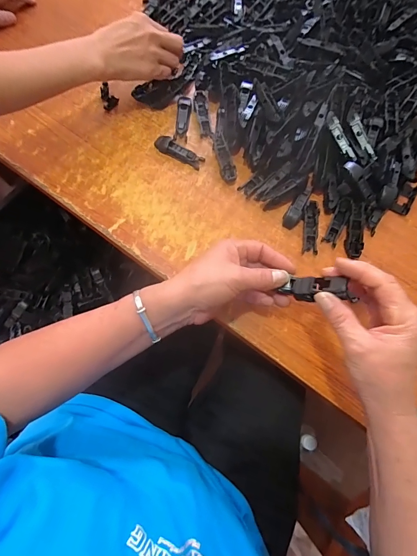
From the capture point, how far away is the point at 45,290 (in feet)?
2.33

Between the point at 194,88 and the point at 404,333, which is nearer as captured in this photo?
the point at 404,333

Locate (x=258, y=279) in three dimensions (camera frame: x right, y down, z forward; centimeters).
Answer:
(5.1, 0.2, 33.1)

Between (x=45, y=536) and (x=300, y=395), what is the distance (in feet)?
1.27

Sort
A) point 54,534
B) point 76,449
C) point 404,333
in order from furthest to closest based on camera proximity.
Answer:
point 76,449 → point 404,333 → point 54,534

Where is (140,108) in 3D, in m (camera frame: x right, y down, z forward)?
(-0.100, -0.250, 0.478)

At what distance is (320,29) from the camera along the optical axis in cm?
47.9

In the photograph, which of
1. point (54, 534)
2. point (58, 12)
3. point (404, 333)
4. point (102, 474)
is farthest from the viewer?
point (58, 12)

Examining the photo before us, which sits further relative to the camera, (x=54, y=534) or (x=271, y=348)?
(x=271, y=348)

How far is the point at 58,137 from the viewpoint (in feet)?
1.50

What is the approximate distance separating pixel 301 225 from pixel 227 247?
0.14m

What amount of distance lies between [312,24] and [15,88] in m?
0.41

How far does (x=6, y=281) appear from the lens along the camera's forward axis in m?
0.73

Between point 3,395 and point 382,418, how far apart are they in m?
0.33

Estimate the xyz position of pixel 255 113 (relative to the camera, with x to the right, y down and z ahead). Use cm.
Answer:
(6.3, -22.0, 43.5)

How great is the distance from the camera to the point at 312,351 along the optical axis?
39.6 cm

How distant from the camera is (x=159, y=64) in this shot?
0.43m

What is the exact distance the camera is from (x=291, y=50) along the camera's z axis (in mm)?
465

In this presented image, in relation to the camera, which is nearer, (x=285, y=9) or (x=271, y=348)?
(x=271, y=348)

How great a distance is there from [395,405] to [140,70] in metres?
0.47

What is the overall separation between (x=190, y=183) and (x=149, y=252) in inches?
4.53

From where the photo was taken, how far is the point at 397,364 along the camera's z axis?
0.27 meters

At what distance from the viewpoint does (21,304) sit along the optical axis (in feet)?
2.29
